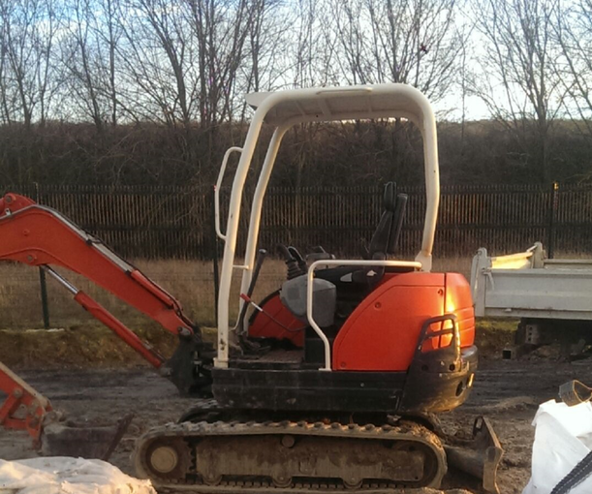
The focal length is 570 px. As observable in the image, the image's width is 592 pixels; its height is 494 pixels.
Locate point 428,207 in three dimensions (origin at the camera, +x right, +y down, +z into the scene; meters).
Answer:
(0.83, -0.24, 3.56)

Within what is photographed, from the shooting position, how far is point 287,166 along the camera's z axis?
16828 millimetres

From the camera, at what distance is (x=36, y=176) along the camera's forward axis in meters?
18.2

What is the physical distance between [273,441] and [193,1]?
586 inches

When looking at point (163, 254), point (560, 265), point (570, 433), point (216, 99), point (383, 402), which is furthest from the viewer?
point (216, 99)

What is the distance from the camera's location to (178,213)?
12.8 metres

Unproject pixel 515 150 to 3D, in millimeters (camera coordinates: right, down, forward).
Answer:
(7849, -3440, 20375)

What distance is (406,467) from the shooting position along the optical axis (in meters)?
3.82

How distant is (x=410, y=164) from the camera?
17031mm

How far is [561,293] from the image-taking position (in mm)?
5930

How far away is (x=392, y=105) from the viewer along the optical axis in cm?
395

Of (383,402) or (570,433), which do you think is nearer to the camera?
(570,433)

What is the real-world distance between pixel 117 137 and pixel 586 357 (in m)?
14.8

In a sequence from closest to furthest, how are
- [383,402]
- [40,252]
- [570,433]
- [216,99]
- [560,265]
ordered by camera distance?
[570,433] < [383,402] < [40,252] < [560,265] < [216,99]

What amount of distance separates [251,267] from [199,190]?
1019 cm

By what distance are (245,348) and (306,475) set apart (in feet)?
3.20

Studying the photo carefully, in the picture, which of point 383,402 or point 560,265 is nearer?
point 383,402

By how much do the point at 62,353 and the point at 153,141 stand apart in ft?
31.9

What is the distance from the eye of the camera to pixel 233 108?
640 inches

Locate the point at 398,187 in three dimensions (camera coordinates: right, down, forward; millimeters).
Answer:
(2302, -1336, 12797)

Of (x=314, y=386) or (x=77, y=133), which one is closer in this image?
(x=314, y=386)

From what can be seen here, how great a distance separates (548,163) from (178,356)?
18600 mm

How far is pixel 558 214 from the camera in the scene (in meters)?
11.9
